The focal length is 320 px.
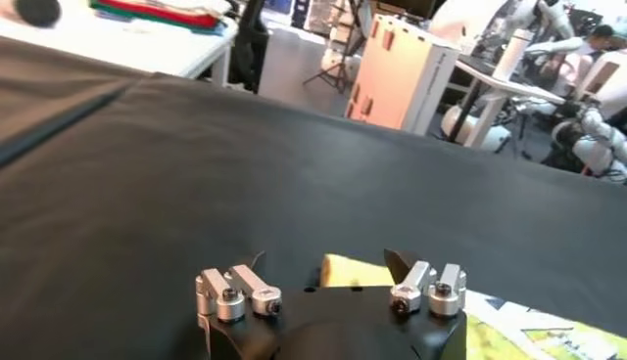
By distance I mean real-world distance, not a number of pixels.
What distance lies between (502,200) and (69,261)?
0.49 meters

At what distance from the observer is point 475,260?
32.3cm

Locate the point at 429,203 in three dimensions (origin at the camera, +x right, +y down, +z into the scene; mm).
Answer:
(140, 28, 389)

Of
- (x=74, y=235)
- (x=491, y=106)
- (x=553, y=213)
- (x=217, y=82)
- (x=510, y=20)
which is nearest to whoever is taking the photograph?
(x=74, y=235)

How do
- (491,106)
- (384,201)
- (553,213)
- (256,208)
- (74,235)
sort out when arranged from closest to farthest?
1. (74,235)
2. (256,208)
3. (384,201)
4. (553,213)
5. (491,106)

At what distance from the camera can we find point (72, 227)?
234 mm

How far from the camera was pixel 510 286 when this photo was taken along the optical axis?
12.01 inches

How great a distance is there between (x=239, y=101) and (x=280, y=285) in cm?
33.1

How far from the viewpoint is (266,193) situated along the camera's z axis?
1.074 ft

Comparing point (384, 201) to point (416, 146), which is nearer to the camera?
point (384, 201)

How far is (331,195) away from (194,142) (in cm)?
16.9

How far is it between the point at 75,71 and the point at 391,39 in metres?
1.25

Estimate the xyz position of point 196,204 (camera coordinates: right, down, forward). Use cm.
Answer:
(-10.5, 2.1, 28.7)

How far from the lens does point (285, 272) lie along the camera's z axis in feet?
0.83

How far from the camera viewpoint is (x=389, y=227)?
33.1 cm

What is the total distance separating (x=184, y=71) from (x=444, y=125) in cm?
284.2

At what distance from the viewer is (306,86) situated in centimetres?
336.2

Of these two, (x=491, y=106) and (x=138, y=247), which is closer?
(x=138, y=247)

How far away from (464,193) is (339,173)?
0.18m

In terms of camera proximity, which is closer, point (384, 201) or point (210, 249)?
point (210, 249)

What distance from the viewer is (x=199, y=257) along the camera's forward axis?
242 mm

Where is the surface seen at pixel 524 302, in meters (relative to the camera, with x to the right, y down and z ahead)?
(0.193, 0.111, 0.291)

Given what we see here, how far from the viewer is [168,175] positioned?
310 millimetres
